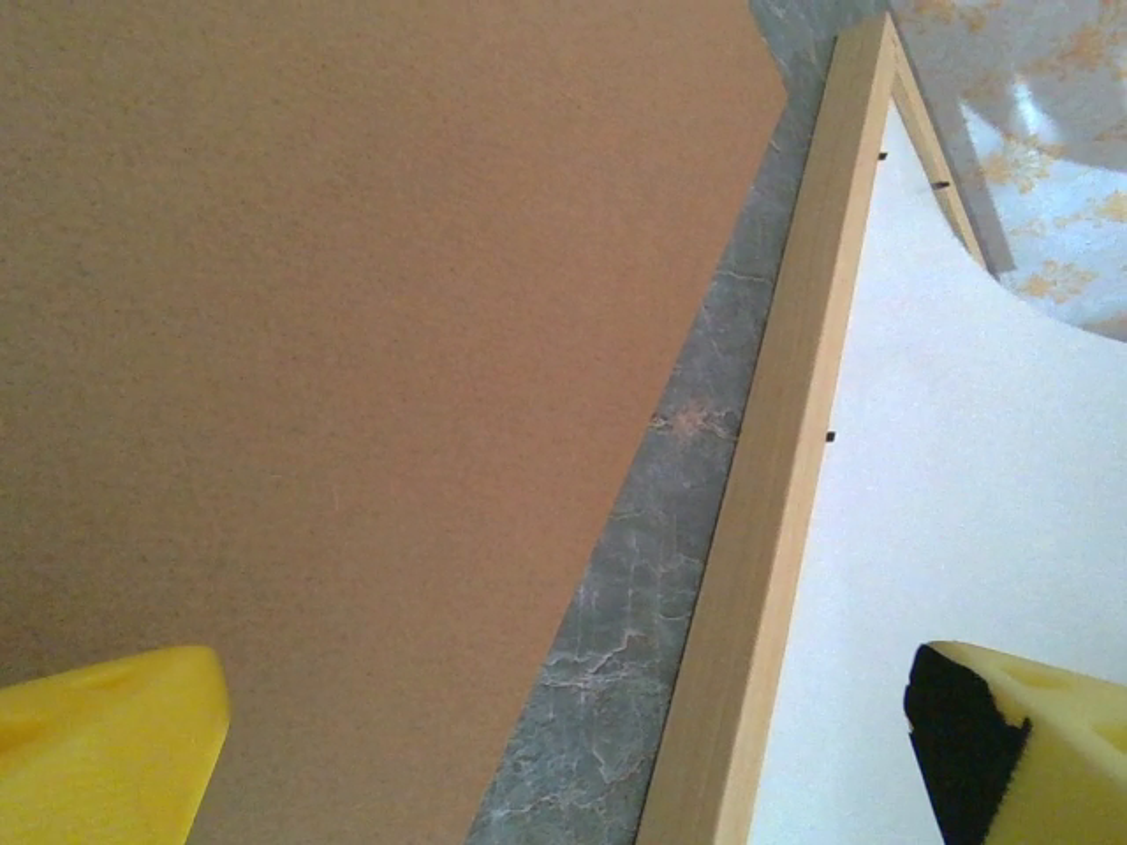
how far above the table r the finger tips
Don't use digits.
seven centimetres
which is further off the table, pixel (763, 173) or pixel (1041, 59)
pixel (1041, 59)
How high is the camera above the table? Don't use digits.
fourteen centimetres
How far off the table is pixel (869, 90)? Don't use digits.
two centimetres
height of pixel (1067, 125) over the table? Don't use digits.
six centimetres
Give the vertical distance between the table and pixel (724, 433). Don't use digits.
zero centimetres
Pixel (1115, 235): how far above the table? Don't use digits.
seven centimetres
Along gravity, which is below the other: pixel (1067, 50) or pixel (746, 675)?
pixel (746, 675)
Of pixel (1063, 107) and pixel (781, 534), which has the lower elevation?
pixel (781, 534)
